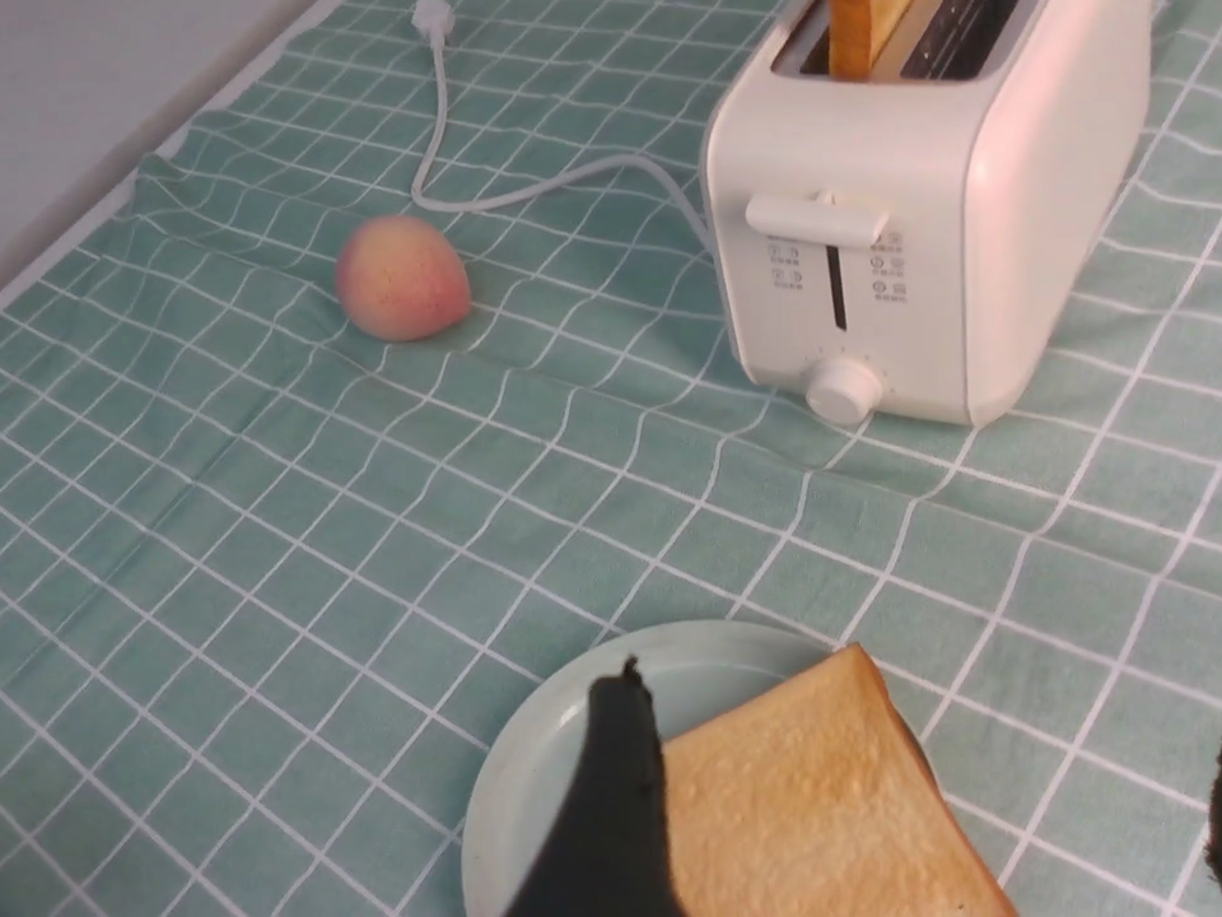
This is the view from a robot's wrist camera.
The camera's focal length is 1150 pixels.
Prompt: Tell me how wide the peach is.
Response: about 75 millimeters

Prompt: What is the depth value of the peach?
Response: about 668 millimeters

